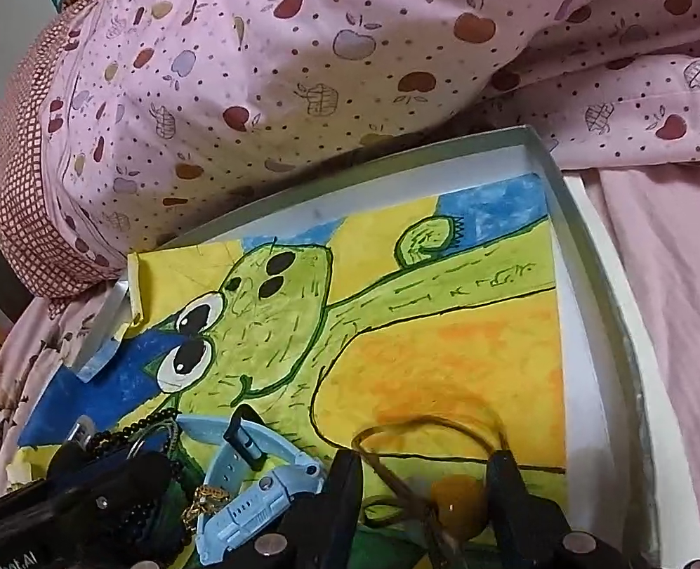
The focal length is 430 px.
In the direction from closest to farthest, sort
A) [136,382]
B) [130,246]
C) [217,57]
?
[217,57] < [136,382] < [130,246]

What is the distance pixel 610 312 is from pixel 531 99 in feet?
0.606

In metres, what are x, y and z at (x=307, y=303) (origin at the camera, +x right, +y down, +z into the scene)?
(-0.025, 0.011, 0.250)

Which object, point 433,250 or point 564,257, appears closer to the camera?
point 564,257

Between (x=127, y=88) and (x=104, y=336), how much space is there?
19.4cm

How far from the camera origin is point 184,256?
13.37 inches

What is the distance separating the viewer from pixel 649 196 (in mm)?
190

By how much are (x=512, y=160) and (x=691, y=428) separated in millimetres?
185

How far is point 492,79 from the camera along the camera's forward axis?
252mm

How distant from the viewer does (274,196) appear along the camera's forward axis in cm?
30.2

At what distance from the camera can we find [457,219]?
9.52 inches

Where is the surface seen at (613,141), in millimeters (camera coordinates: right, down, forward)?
(149, -91, 211)

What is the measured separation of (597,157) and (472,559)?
0.732ft

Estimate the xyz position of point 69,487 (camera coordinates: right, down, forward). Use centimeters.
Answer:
(-12.2, 7.6, 13.8)

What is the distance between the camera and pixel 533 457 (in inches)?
5.20

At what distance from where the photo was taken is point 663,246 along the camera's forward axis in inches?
6.49

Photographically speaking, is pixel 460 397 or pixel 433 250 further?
pixel 433 250

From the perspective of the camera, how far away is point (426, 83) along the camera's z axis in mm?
212

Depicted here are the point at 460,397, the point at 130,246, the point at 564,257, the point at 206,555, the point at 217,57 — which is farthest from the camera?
the point at 130,246

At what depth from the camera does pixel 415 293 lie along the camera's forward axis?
21.5 cm

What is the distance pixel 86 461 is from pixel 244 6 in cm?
26.6

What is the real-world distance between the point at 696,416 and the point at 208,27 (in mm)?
310

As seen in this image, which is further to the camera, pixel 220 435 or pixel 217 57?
pixel 217 57
